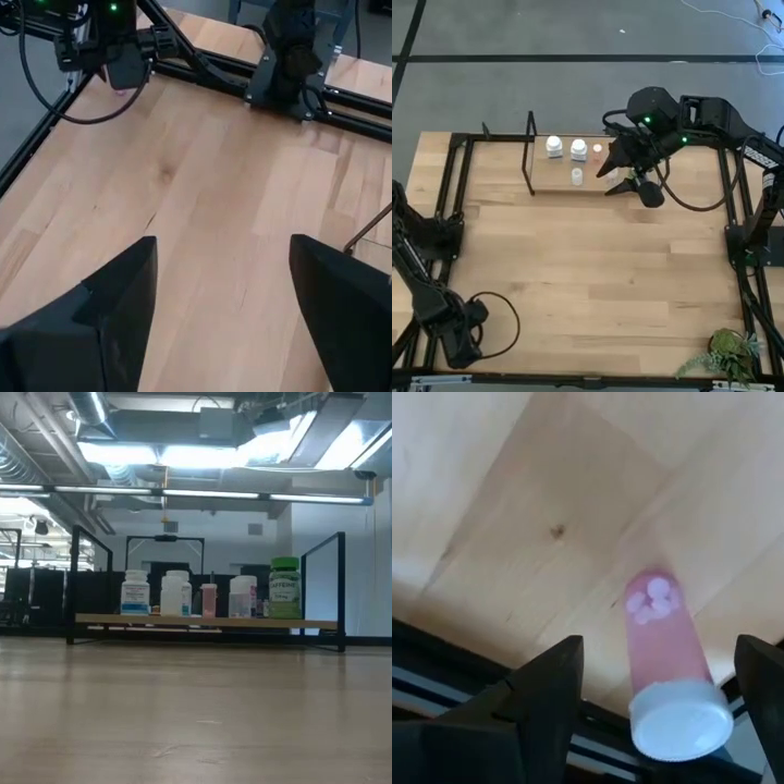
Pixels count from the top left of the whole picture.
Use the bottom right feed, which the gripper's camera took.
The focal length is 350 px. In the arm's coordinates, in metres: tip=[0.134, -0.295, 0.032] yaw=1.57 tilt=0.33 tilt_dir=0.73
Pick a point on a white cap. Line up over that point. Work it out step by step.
White cap: at (681, 721)
Where the gripper would land: (653, 652)
Gap right in the image ≈ 0.000 m
Gap up in the image ≈ -0.003 m
Image right, in the arm's axes = (cos(yaw), sin(yaw)) = (cos(1.57), sin(1.57)) = (0.001, 1.000)
Image up, in the arm's axes = (-sin(yaw), cos(yaw)) = (-1.000, 0.001)
Move = gap right · image right + gap up · image up = 0.000 · (0.001, 1.000) + (-0.003) · (-1.000, 0.001) = (0.003, 0.000) m
Target = tip + move = (0.134, -0.295) + (0.003, 0.000) = (0.137, -0.295) m
Length of the move = √(0.003² + 0.000²) = 0.003 m
Lined up before moving (within 0.02 m)? 0.003 < 0.02, so yes
